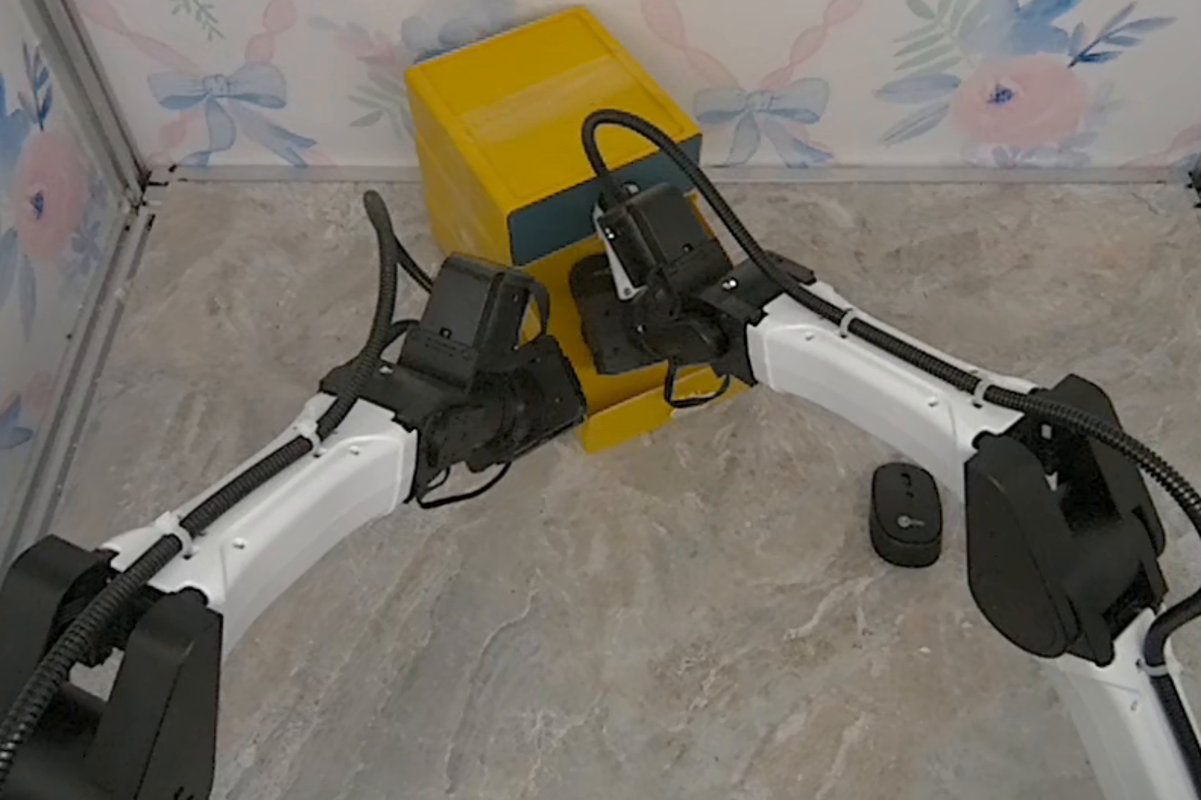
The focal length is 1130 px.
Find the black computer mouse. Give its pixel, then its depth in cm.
(907, 498), 96.7 cm
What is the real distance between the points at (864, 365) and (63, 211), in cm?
86.8
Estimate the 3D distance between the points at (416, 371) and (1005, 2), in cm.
73.2
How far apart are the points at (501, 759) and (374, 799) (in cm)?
9.7
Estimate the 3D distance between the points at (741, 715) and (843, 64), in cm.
64.7
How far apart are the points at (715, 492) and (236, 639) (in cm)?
55.3
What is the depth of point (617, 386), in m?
0.906
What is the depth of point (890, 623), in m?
0.922
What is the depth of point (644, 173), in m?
0.940
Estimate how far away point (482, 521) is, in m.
0.981
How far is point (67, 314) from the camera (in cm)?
116.5
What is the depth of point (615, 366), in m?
0.901
